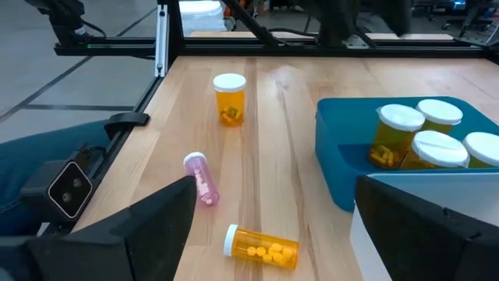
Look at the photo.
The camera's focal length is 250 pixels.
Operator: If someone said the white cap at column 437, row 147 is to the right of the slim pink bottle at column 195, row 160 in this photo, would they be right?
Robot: yes
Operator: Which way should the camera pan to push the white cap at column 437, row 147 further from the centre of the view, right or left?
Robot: left
